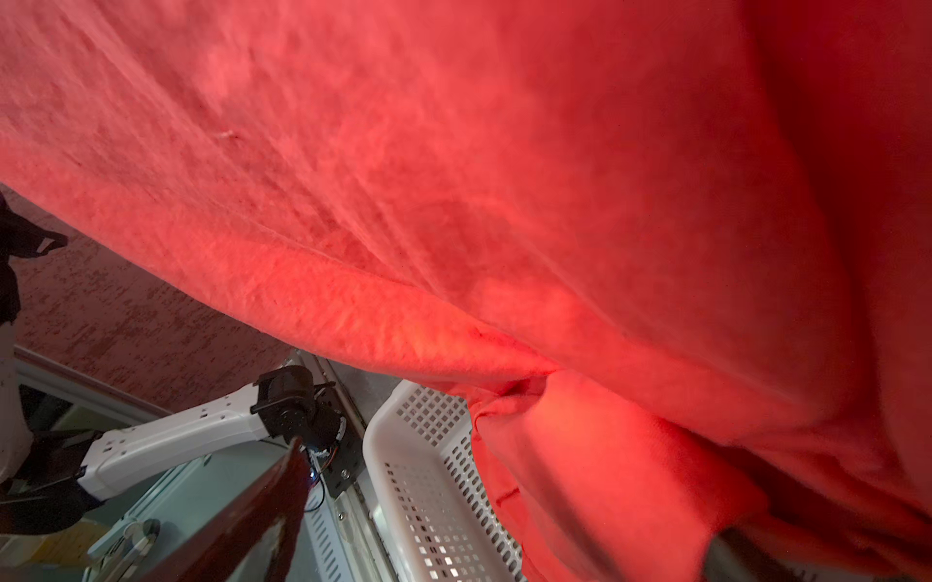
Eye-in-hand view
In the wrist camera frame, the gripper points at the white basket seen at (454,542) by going down.
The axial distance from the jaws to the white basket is 5 in.
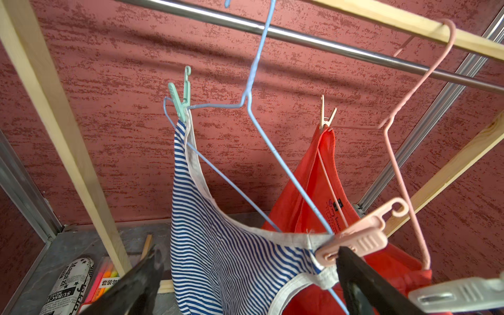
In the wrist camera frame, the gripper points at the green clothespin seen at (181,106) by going up.
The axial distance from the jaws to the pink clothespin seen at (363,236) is 1 in.
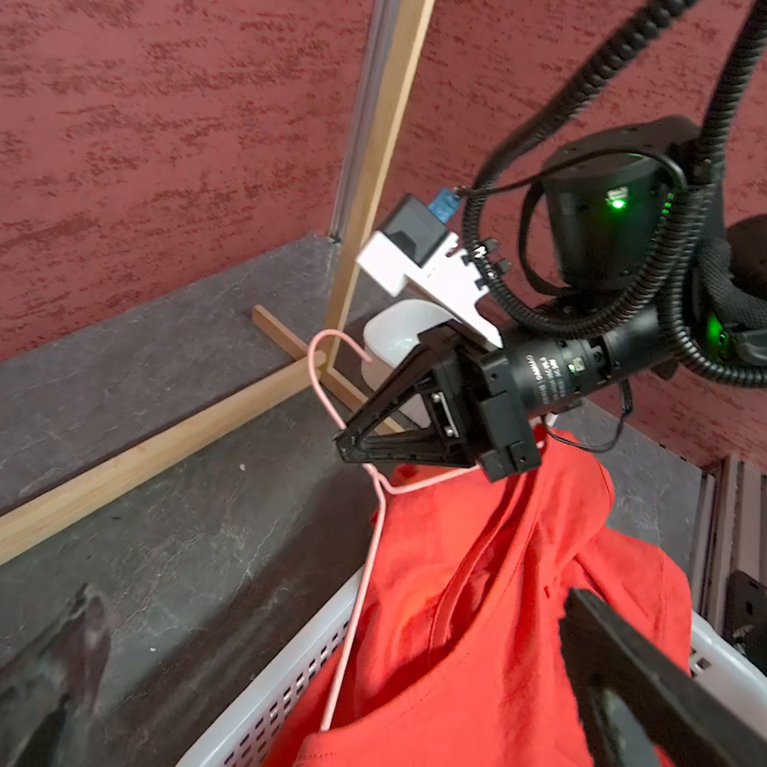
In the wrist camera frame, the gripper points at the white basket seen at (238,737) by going down.
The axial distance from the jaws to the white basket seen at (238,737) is 3 in.
